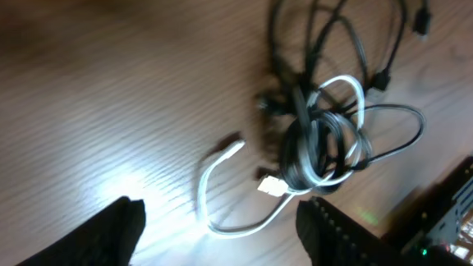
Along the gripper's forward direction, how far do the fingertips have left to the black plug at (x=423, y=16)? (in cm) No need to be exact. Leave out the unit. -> 23
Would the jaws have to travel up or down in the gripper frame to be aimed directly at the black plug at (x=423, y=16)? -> up
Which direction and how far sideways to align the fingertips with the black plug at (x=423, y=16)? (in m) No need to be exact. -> 0.22 to the right
